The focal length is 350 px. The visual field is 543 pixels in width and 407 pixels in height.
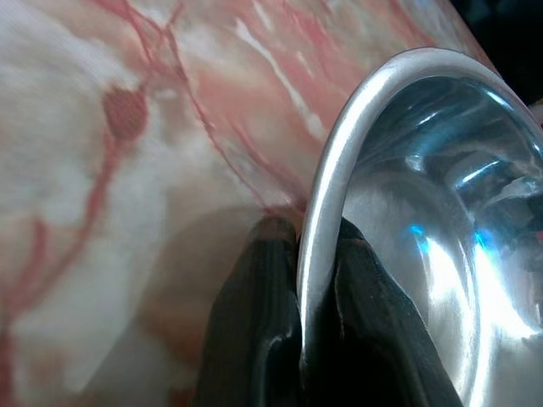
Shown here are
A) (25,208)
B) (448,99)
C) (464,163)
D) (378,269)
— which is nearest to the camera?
(378,269)

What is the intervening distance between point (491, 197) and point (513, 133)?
3.4cm

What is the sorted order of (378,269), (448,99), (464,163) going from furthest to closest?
(464,163)
(448,99)
(378,269)

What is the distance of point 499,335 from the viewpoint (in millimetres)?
161

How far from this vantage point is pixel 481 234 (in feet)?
0.536

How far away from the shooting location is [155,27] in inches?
5.99

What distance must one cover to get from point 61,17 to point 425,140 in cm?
14.4

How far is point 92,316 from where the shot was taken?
0.301 feet

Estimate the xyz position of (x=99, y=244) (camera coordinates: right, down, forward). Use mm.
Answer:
(-51, 12, 101)

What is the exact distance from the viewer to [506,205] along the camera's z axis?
15.5cm

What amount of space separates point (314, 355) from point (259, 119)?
0.408ft

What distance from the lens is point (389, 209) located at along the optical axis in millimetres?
145

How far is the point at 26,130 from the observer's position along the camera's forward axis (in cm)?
10.0

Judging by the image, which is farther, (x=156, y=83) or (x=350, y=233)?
(x=156, y=83)

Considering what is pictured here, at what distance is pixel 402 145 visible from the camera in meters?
0.141

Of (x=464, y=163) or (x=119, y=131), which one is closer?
(x=119, y=131)

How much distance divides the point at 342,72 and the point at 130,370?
224mm

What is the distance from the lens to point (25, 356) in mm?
80

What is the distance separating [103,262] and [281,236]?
0.056 m

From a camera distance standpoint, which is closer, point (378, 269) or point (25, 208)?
point (378, 269)

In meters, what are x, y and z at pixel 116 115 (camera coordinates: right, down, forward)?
(-0.056, -0.031, 0.121)

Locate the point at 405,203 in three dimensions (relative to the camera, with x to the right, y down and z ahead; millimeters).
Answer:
(56, -1, 149)

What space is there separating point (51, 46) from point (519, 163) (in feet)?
0.598
